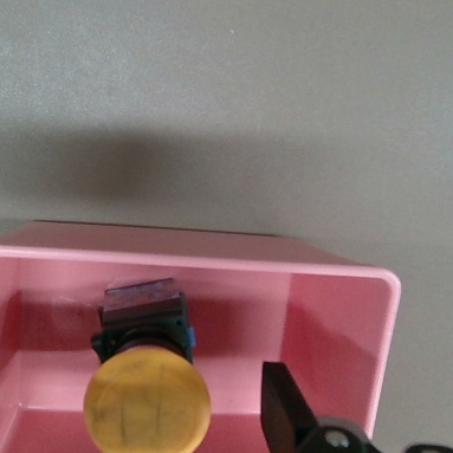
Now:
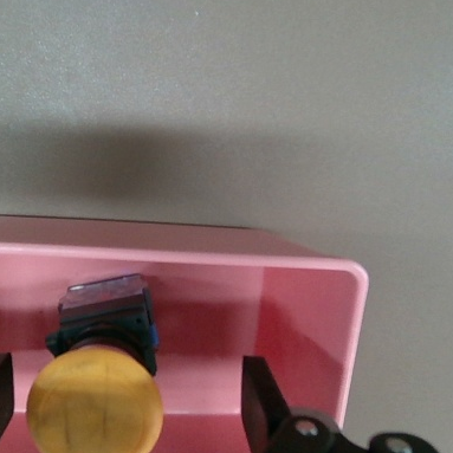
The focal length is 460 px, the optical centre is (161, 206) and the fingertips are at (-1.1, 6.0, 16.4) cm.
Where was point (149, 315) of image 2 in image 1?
[187, 317]
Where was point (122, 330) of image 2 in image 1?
[165, 332]
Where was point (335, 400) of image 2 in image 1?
[366, 403]
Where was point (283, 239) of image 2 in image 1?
[313, 247]
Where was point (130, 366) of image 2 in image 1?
[182, 366]
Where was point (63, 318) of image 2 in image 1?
[105, 320]
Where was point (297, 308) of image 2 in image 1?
[327, 312]
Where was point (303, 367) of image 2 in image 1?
[333, 369]
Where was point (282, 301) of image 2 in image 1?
[310, 305]
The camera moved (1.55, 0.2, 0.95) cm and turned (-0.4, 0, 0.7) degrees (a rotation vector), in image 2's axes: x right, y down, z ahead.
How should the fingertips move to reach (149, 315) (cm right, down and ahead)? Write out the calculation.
Same point in image 1: (187, 317)
Lens distortion: small
Corrected for the turn = (187, 317) rotated by (0.4, 0, -0.7) degrees = (188, 313)
Shift in x = 188 - 149 = 39 px
Pixels from centre = 188 - 161 = 27 px
Depth = (focal length · move right - pixels from centre · move ahead) / shift = (460 · 1.55 - 27 · 0.95) / 39 = (713 - 25.65) / 39 = 687.35 / 39 = 17.6 cm
Right of the camera = (x - centre x) · depth / focal length = (149 - 161) · 17.6 / 460 = -0.5 cm
Down from the camera = (y - centre y) · depth / focal length = (315 - 206) · 17.6 / 460 = 4.2 cm
From the fingertips = (right, down, depth) - fingertips = (-0.5, 4.2, 17.6) - (-1.1, 6.0, 16.4) = (0.6, -1.8, 1.2) cm
Would closing now pinch that exact spot? maybe
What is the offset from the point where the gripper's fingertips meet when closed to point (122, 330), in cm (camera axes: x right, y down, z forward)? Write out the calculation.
Same point in image 1: (165, 332)
Lens distortion: small
Corrected for the turn = (165, 332) rotated by (0.4, 0, -0.7) degrees = (167, 328)
Shift in x = 167 - 122 = 45 px
Pixels from centre = 167 - 161 = 6 px
Depth = (focal length · move right - pixels from centre · move ahead) / shift = (460 · 1.55 - 6 · 0.95) / 45 = (713 - 5.7) / 45 = 707.3 / 45 = 15.7 cm
Right of the camera = (x - centre x) · depth / focal length = (122 - 161) · 15.7 / 460 = -1.3 cm
Down from the camera = (y - centre y) · depth / focal length = (330 - 206) · 15.7 / 460 = 4.2 cm
From the fingertips = (right, down, depth) - fingertips = (-1.3, 4.2, 15.7) - (-1.1, 6.0, 16.4) = (-0.2, -1.8, -0.7) cm
Would closing now pinch that exact spot? maybe
